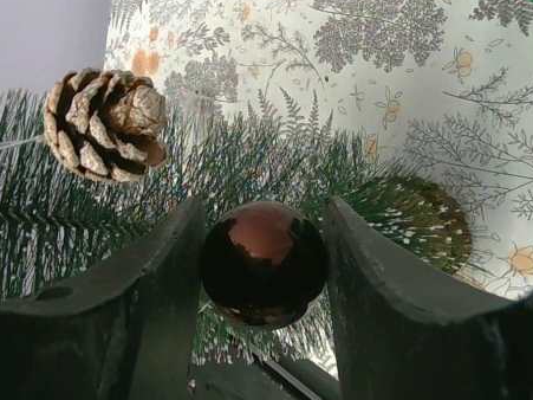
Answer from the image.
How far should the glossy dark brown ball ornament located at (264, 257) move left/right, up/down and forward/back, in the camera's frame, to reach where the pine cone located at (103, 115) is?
Left 4.9 cm; up 3.7 cm; forward 2.4 cm
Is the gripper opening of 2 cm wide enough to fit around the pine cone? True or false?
False
